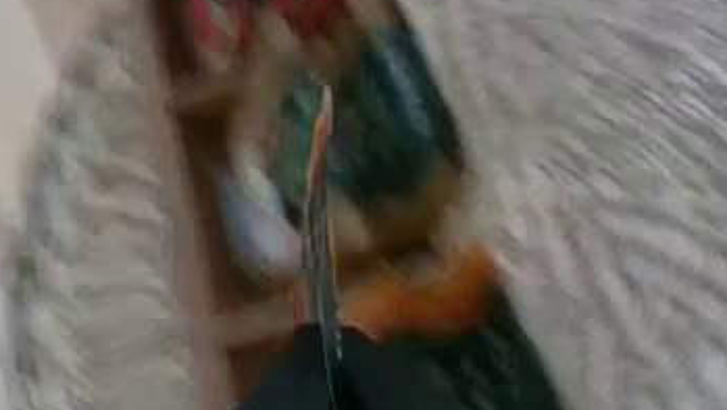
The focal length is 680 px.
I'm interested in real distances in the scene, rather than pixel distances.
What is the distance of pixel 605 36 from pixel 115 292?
20.2 centimetres

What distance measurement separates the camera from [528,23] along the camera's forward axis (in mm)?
264

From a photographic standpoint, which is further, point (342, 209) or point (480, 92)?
point (480, 92)

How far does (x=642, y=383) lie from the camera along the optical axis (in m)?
0.21

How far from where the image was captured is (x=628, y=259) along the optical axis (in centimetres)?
22.8

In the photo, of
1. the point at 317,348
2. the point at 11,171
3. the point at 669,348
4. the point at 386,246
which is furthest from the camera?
the point at 11,171

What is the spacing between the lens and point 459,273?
17.1 cm

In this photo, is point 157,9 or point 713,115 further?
point 713,115

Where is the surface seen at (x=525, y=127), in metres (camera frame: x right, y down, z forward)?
(0.055, -0.027, 0.248)

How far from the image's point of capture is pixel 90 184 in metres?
0.26

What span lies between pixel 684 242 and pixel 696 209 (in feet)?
0.04

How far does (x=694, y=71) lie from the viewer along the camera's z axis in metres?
0.25

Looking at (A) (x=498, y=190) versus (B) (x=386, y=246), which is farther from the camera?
(A) (x=498, y=190)

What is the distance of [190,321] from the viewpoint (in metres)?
0.24

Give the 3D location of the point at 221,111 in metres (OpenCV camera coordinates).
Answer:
(-0.044, -0.029, 0.206)

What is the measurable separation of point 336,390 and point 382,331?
81 millimetres

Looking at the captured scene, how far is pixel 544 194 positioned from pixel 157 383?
149 millimetres

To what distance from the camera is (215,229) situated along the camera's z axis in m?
0.20

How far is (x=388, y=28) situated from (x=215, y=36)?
5.5 centimetres

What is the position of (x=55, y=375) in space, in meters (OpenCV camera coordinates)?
(-0.114, 0.063, 0.234)

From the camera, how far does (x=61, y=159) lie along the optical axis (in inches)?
10.42

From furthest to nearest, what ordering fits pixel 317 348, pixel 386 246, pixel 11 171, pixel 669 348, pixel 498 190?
1. pixel 11 171
2. pixel 498 190
3. pixel 669 348
4. pixel 386 246
5. pixel 317 348

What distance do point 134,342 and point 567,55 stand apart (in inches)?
7.41
